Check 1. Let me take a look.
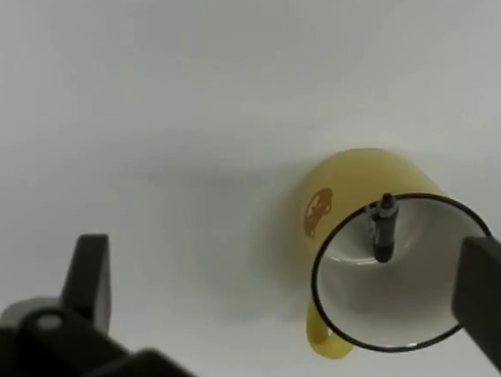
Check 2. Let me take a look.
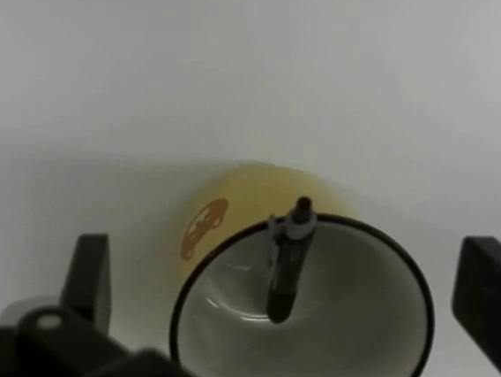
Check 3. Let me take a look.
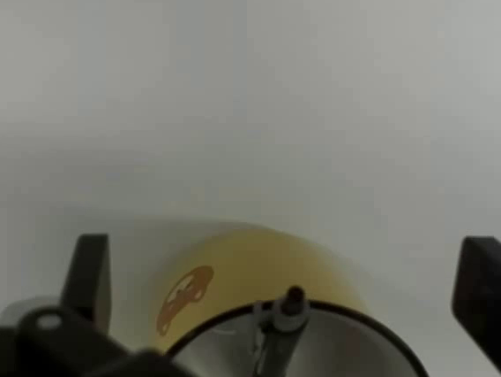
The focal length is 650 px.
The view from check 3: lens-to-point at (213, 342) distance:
0.277 meters
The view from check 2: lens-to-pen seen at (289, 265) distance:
0.236 meters
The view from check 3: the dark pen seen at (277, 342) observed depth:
0.192 meters
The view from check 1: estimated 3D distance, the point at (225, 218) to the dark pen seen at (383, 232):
0.106 meters
